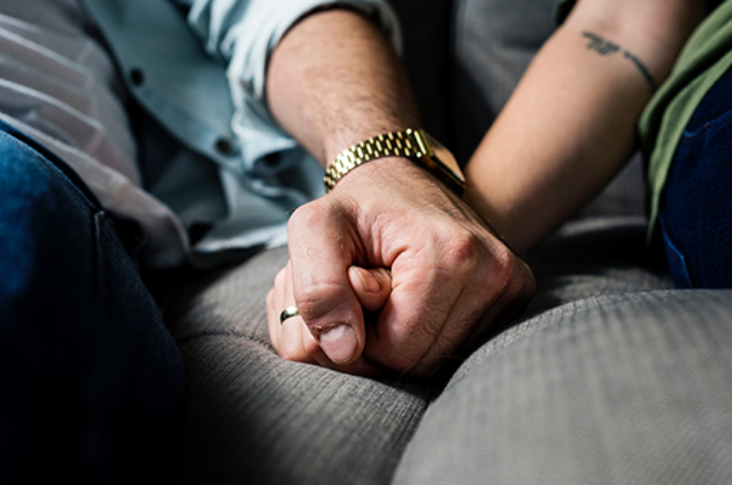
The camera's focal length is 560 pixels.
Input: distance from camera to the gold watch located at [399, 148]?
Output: ~27.3 centimeters
